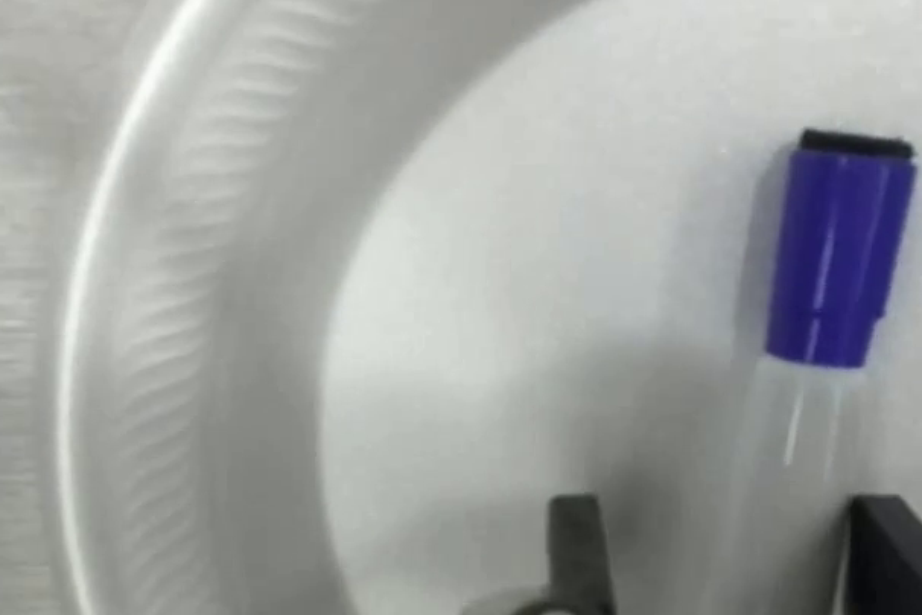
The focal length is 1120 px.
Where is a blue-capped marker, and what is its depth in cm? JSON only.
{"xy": [758, 612], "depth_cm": 18.7}
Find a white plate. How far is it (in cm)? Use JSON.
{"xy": [487, 72], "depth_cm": 16.3}
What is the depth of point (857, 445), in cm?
18.1
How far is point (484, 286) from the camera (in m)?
0.171
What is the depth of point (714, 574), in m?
0.186
